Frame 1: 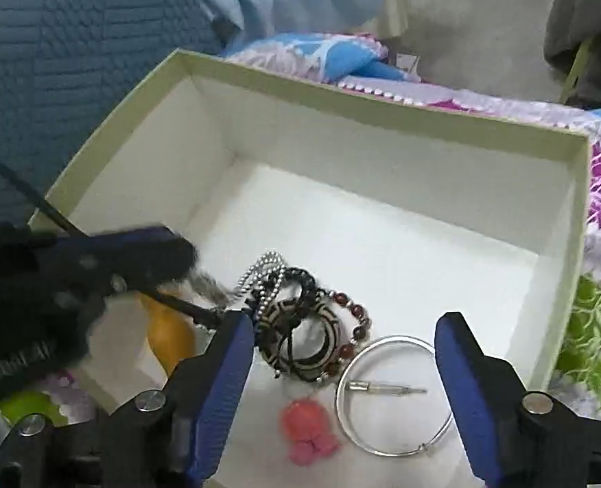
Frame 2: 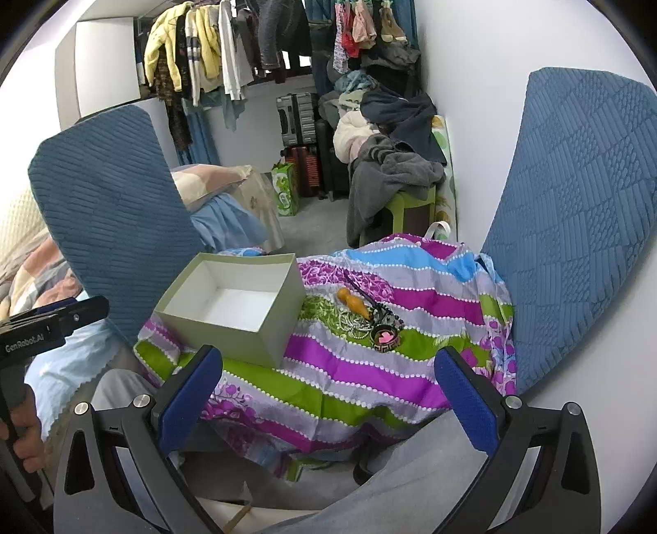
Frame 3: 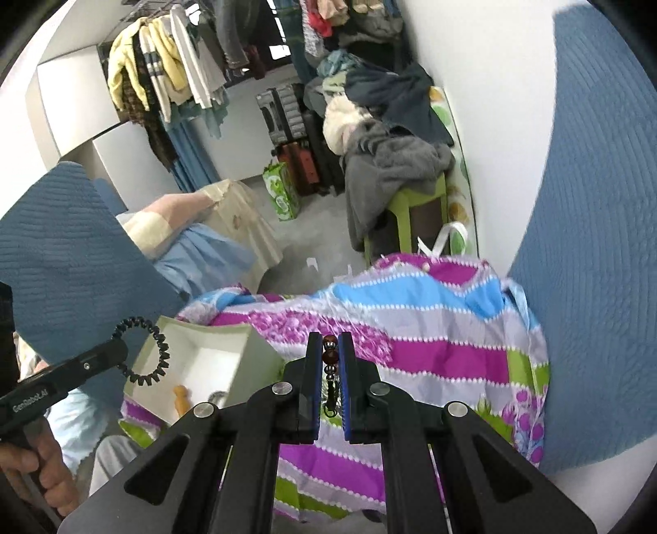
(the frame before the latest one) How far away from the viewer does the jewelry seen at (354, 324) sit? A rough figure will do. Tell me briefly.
Roughly 46 cm from the viewpoint.
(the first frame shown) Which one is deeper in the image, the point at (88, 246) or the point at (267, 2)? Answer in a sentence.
The point at (267, 2) is the farther one.
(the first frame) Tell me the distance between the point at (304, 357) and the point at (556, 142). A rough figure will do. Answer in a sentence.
It comes to 17 cm.
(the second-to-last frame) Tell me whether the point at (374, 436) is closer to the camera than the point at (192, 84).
Yes
